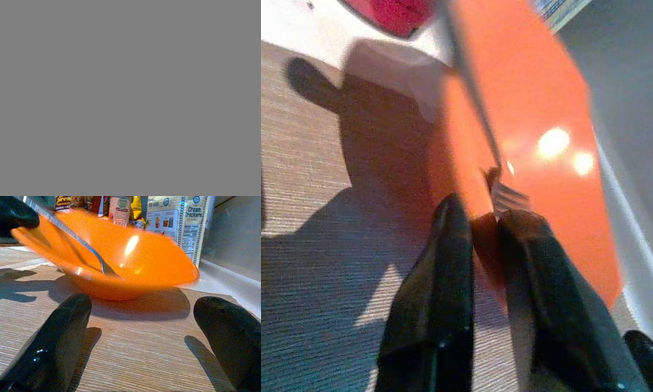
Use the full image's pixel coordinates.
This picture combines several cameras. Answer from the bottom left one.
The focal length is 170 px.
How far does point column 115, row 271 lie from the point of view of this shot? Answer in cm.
Roughly 23.8 cm
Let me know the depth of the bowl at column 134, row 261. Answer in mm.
Roughly 256 mm
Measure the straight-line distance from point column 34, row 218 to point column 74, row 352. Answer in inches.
Roughly 4.8 in
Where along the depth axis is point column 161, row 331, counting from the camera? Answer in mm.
Roughly 133 mm
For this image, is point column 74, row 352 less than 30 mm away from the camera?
No
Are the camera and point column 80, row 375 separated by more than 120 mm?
No
